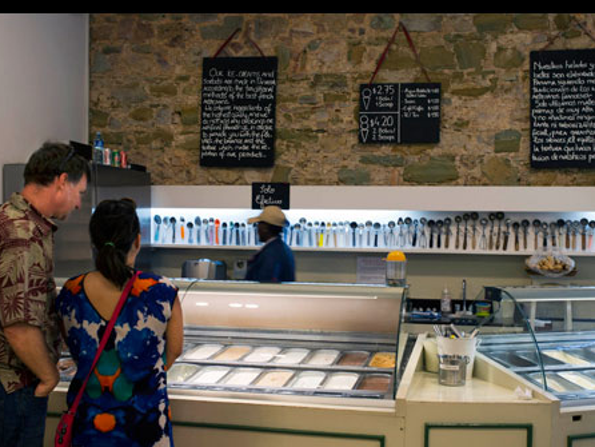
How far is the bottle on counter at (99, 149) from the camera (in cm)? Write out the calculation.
Edges: (98, 131), (99, 163)
Real size ≈ 27.3 cm
Size in pixels = √((99 - 98)² + (163 - 131)²) = 32 px
Focal length ≈ 560 px
Distance = focal length · real size / size in pixels = 560 · 27.3 / 32 = 477.8 cm
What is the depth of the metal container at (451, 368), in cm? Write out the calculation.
Edges: (453, 354), (453, 386)
Real size ≈ 14.7 cm
Size in pixels = 386 - 354 = 32 px
Distance = focal length · real size / size in pixels = 560 · 14.7 / 32 = 257.2 cm
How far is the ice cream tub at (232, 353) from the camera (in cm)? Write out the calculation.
Edges: (214, 359), (251, 347)
Real size ≈ 19.5 cm
Size in pixels = √((251 - 214)² + (359 - 347)²) = 39 px
Distance = focal length · real size / size in pixels = 560 · 19.5 / 39 = 280.0 cm
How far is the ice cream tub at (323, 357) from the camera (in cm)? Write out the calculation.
Edges: (306, 364), (339, 351)
Real size ≈ 17.6 cm
Size in pixels = √((339 - 306)² + (364 - 351)²) = 35 px
Distance = focal length · real size / size in pixels = 560 · 17.6 / 35 = 281.6 cm
